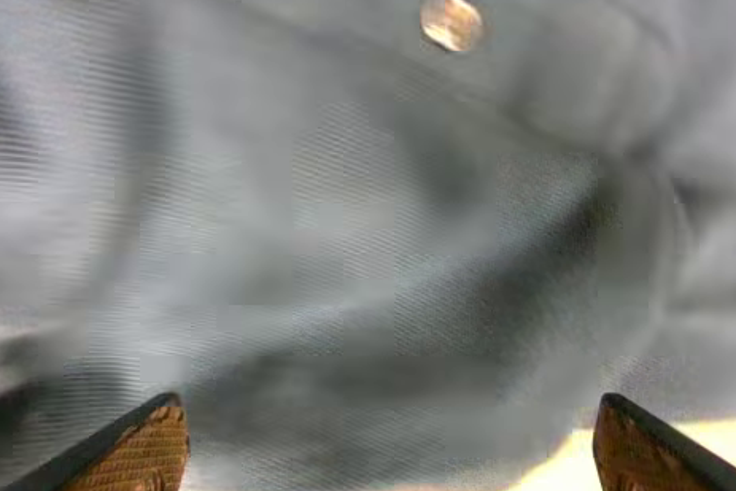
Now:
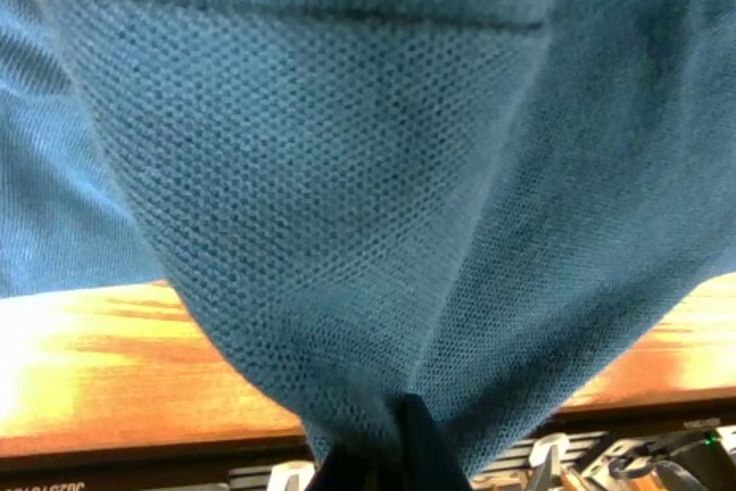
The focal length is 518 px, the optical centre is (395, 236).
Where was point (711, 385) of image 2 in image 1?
out of view
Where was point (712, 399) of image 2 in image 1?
out of view
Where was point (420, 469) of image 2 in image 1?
on the gripper
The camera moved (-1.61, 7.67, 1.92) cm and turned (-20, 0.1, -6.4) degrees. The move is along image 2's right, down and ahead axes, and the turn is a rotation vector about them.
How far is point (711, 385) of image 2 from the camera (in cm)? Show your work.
Same point in image 1: out of view, so can't triangulate
Depth by eye ≈ 45.3 cm
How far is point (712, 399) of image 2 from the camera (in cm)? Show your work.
Same point in image 1: out of view, so can't triangulate
Depth by eye ≈ 47.9 cm
